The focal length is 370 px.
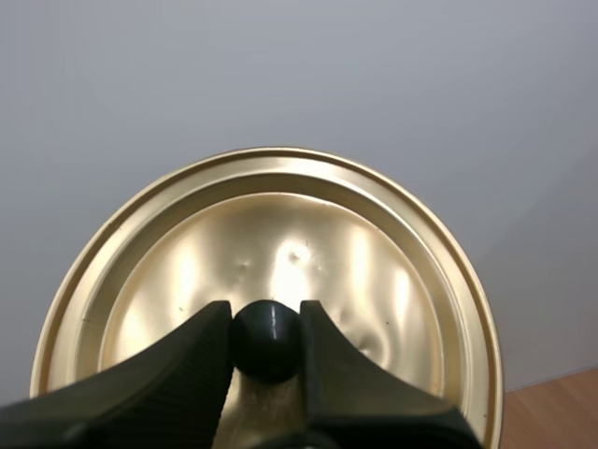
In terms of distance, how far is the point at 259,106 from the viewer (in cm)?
39.0

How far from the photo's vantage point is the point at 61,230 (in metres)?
0.42

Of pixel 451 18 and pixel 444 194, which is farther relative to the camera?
pixel 444 194

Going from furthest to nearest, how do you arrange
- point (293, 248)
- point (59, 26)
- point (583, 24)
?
point (583, 24) > point (59, 26) > point (293, 248)

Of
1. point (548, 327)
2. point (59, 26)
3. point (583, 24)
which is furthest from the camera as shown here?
point (548, 327)

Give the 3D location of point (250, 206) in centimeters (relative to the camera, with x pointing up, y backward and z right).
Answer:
(0.8, -16.5, -2.5)

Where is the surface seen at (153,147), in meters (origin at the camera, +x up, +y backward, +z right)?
(0.083, -0.394, -0.165)

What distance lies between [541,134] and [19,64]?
580 mm

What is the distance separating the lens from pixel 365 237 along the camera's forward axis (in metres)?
0.16

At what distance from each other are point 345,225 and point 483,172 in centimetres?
36.7

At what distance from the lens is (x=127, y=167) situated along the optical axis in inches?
15.72

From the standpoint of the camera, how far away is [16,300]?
1.471 feet

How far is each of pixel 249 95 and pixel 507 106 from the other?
30.0 centimetres

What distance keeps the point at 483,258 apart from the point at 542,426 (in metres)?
0.31

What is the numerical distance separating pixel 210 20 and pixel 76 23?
126 millimetres

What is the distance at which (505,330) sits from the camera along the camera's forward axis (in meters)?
0.58

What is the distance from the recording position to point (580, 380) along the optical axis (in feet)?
2.07

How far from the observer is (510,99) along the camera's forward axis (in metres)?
0.42

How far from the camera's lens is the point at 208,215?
0.16m

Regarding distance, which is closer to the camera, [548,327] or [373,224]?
[373,224]

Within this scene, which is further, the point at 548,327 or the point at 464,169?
the point at 548,327

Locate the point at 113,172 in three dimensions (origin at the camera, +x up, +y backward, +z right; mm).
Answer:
(57, -399, -212)

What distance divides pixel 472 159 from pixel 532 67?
11.7cm
